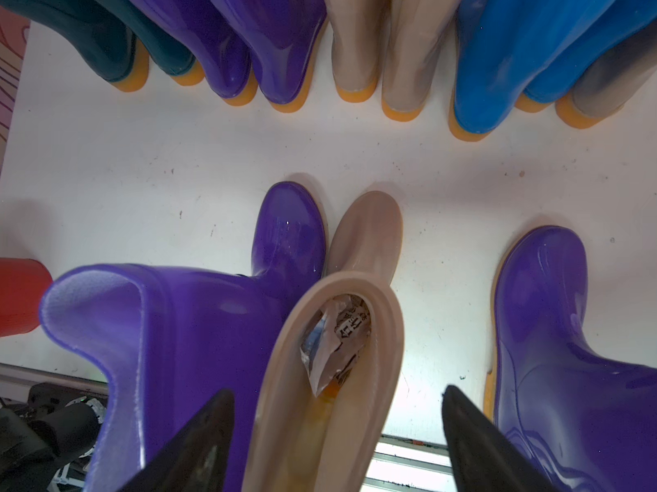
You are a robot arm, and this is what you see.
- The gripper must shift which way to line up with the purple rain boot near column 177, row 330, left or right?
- For the purple rain boot near column 177, row 330, it's left.
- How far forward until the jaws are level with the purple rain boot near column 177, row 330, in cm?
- Close to 2.7 centimeters.
